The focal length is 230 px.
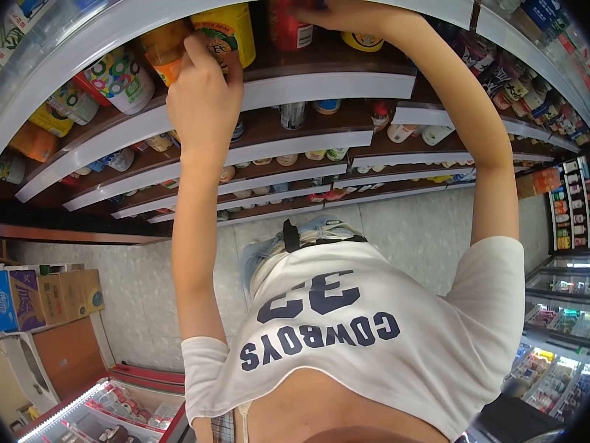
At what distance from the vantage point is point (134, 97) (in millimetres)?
201

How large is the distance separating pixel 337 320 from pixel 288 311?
0.061 metres

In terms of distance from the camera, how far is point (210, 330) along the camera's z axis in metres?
0.270

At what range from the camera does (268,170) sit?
71.2cm

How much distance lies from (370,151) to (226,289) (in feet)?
4.164

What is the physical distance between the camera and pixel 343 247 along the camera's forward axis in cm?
38.0

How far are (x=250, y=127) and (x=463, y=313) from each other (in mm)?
465

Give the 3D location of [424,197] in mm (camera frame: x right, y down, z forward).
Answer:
(980, -182, 1514)

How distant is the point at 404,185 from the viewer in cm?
135.4

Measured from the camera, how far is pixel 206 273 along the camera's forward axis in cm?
29.7

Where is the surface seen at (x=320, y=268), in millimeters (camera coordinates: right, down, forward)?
(39, 71, 339)

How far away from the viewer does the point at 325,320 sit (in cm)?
22.7

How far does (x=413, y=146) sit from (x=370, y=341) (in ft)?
2.390

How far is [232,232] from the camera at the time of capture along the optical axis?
143.9 cm

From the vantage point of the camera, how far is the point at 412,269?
58.00 inches

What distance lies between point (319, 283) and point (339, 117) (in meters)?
0.351

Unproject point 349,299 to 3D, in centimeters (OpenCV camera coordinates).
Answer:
(6.0, 8.5, 23.2)

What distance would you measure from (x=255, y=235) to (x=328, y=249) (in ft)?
3.747
